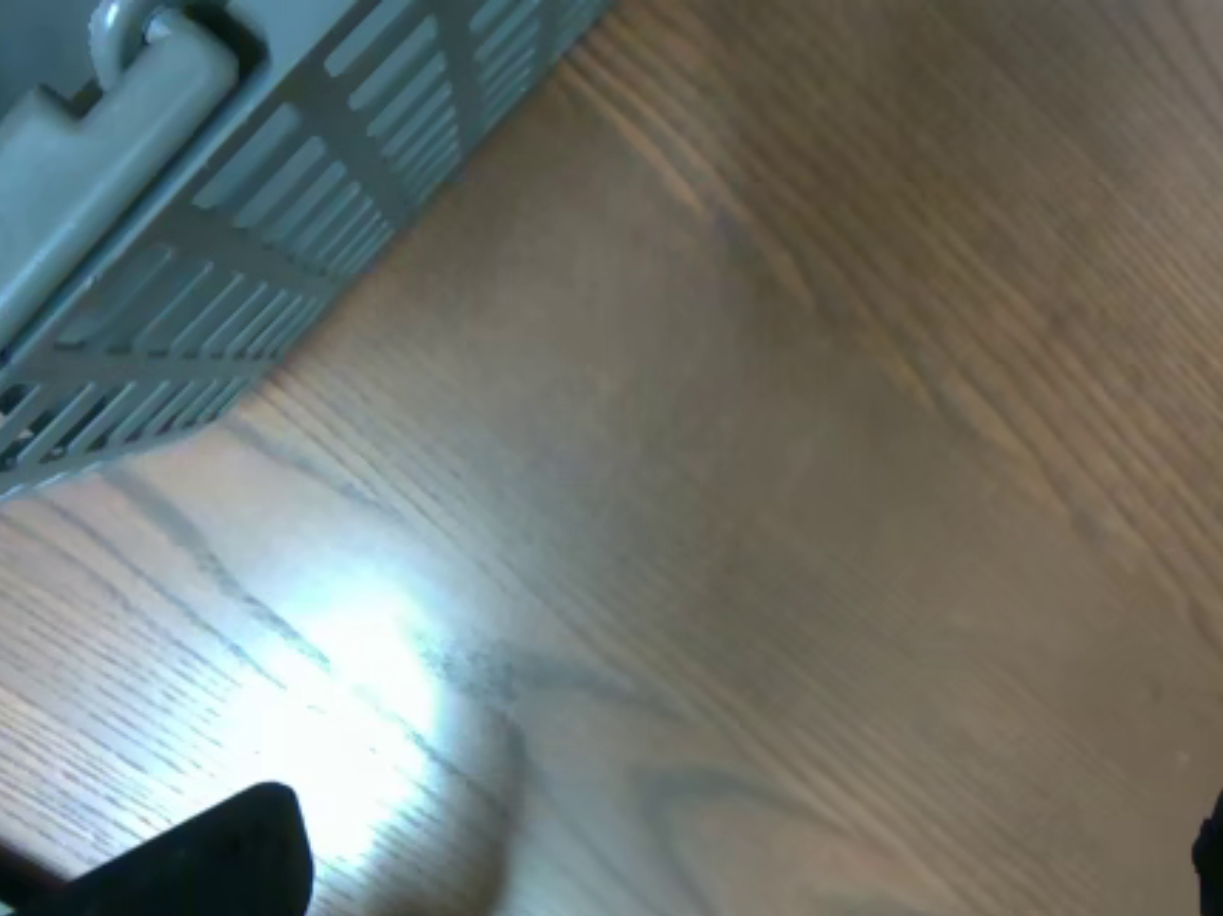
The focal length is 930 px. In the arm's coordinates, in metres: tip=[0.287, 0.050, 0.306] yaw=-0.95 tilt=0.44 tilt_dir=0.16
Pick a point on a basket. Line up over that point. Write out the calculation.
Basket: at (160, 217)
Going straight down, the gripper lands at: (593, 543)
Error right in the picture ≈ -0.086 m
Error up in the picture ≈ 0.080 m
Picture right, in the arm's axes = (cos(yaw), sin(yaw)) = (cos(-0.95), sin(-0.95)) = (0.582, -0.813)
Picture up, in the arm's axes = (-sin(yaw), cos(yaw)) = (0.813, 0.582)
Move = error right * picture right + error up * picture up = -0.086 * (0.582, -0.813) + 0.080 * (0.813, 0.582) = (0.015, 0.116) m
New position = tip + move = (0.287, 0.050) + (0.015, 0.116) = (0.302, 0.166) m
Distance to move = sqrt(0.015^2 + 0.116^2) = 0.117 m
Lined up before moving (within 0.02 m)? 0.117 >= 0.02, so no
